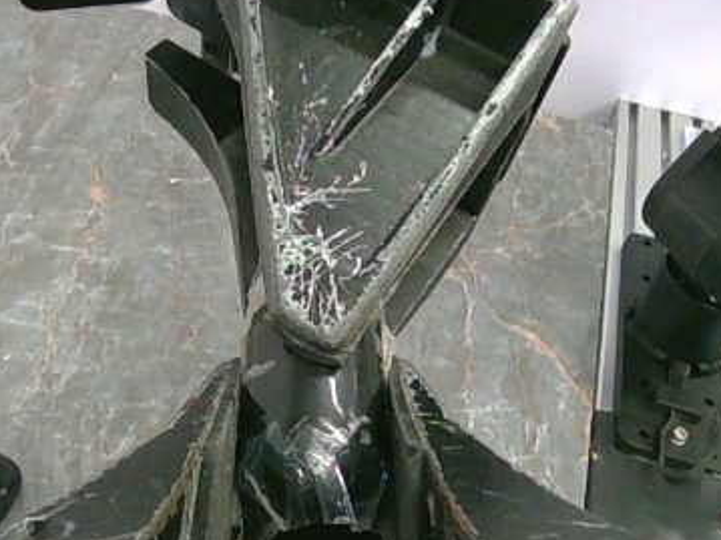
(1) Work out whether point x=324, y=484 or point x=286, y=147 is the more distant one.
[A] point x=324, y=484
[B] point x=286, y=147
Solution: B
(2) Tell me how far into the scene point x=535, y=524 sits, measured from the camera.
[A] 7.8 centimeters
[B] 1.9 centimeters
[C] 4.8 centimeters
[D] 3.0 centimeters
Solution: A
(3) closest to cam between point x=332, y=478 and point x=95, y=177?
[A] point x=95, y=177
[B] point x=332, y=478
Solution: B
